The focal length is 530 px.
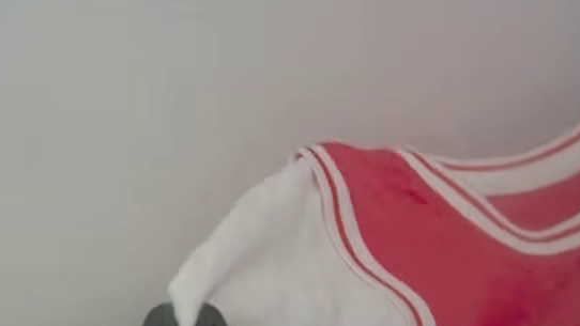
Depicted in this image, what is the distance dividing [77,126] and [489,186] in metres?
0.21

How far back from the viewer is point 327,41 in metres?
0.29

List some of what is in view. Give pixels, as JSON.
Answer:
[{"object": "garment", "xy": [473, 280]}]

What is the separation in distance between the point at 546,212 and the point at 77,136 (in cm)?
23.4

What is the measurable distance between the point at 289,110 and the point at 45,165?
127mm

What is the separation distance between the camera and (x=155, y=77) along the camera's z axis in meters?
0.27

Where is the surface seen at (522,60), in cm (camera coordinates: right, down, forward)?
(11.7, -5.1, 30.1)

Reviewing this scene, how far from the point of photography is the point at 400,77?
29.3 centimetres

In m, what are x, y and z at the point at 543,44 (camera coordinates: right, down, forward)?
(0.128, -0.060, 0.306)

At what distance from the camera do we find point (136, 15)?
26.4 centimetres

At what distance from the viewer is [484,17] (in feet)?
1.01

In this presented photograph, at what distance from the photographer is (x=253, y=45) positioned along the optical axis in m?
0.28

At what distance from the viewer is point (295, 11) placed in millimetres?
287

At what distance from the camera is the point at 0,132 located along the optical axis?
0.800 feet

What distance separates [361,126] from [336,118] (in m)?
0.01
